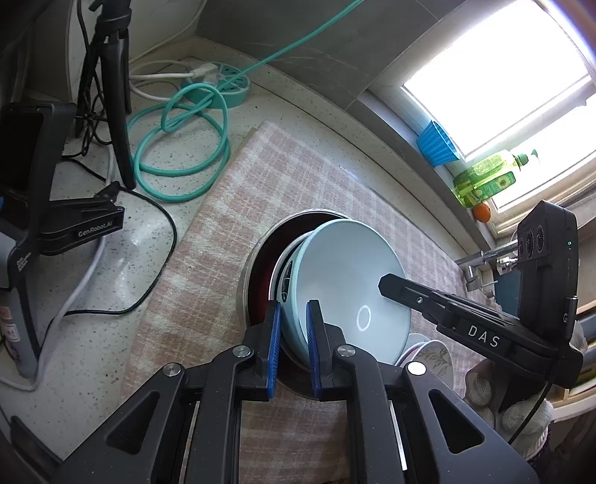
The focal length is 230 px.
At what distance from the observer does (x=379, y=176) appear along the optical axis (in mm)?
449

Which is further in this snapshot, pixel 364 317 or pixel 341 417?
pixel 341 417

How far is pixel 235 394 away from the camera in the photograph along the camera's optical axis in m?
0.06

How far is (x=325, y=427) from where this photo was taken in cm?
18.9

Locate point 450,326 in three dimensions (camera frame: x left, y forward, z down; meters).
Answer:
(-0.091, 0.105, 0.046)

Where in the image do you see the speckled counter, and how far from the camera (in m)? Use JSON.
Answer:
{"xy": [148, 231], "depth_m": 0.200}

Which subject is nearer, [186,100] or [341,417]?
[341,417]

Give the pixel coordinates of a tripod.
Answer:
(111, 93)

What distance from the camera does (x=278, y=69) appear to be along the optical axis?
13.29 inches

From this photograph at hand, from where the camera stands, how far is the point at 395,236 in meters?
0.34

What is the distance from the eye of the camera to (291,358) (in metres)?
0.12

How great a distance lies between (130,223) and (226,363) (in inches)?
7.78

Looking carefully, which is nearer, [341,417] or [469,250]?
[341,417]

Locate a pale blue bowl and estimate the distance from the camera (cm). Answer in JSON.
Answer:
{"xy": [346, 282], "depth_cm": 17.5}

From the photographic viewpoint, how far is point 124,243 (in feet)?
0.60

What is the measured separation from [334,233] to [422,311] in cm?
8.4

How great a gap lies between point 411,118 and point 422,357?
1.720ft

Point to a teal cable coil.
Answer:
(178, 148)

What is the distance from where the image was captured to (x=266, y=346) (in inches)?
3.26

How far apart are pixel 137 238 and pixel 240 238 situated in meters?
0.11

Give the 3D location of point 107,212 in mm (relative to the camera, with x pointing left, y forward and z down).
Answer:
(147, 134, -28)
